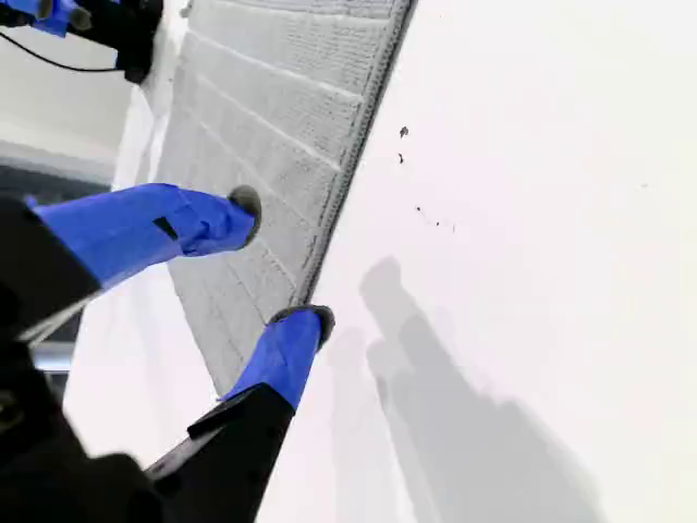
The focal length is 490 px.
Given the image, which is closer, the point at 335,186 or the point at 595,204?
the point at 595,204

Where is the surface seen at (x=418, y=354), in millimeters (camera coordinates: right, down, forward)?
(18, 26, 137)

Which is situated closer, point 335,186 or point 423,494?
point 423,494

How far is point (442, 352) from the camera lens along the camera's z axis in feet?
0.42

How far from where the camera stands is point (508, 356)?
0.11 meters

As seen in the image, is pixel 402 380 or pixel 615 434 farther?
pixel 402 380

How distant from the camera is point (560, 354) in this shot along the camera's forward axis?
4.09 inches

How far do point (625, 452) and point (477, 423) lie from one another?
0.110 ft

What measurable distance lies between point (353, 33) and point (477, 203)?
0.10 meters

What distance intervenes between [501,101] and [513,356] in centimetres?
6.4

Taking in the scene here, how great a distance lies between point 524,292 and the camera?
11.3 cm

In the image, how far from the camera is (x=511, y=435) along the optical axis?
0.363 feet

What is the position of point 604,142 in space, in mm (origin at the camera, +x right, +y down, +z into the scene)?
(52, -25, 103)

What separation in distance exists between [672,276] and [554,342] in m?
0.03

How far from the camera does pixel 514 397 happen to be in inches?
4.38

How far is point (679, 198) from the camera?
90 millimetres

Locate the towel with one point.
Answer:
(273, 88)

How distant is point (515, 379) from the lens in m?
0.11
